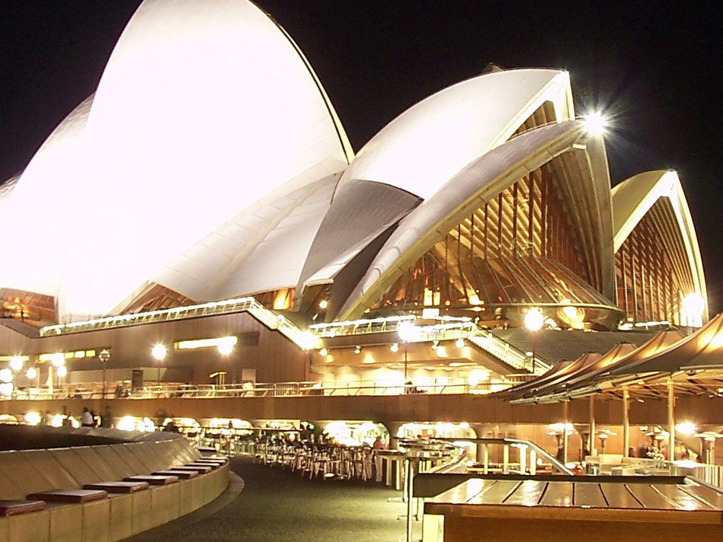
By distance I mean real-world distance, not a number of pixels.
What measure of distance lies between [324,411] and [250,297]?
1347 cm

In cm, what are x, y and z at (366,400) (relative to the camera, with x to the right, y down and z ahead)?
(15, 381, 3408)

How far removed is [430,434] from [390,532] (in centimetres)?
2050

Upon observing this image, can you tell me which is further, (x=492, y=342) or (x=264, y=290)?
(x=264, y=290)

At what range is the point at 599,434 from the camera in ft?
95.7

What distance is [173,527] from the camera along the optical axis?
11763 mm

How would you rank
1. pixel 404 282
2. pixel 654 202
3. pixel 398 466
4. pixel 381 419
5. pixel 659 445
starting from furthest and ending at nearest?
pixel 654 202
pixel 404 282
pixel 381 419
pixel 659 445
pixel 398 466

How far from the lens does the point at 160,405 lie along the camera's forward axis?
138 feet

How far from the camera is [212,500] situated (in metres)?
15.6

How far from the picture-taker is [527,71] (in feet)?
151

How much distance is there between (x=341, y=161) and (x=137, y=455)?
3932cm

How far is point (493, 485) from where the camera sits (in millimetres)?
5234

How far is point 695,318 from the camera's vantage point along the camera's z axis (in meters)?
63.2

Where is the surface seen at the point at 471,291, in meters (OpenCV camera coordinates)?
(4.34, 0.82, 44.95)

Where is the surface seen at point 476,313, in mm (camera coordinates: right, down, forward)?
(4403, 1611, 43822)

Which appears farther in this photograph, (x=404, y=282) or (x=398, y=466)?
(x=404, y=282)

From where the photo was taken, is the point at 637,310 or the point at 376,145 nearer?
the point at 376,145

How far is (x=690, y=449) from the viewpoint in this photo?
1246 inches

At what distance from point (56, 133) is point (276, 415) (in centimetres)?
3106

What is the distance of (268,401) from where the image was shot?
125ft

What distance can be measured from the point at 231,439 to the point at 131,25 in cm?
2538

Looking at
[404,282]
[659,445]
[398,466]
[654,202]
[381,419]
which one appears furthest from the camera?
[654,202]

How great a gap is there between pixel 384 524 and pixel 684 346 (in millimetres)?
3978
